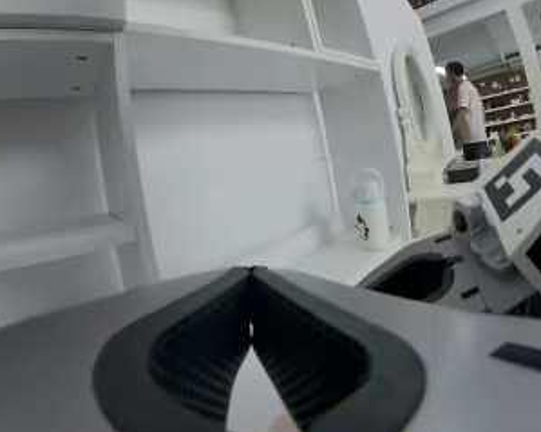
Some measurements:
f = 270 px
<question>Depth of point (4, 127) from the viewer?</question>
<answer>34.2 cm</answer>
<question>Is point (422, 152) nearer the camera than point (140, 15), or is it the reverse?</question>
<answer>Point (140, 15)</answer>
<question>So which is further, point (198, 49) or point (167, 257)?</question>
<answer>Point (167, 257)</answer>
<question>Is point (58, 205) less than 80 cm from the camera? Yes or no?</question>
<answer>Yes</answer>
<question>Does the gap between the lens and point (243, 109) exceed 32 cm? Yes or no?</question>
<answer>Yes</answer>
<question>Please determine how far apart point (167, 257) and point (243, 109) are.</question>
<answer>42.8 cm</answer>
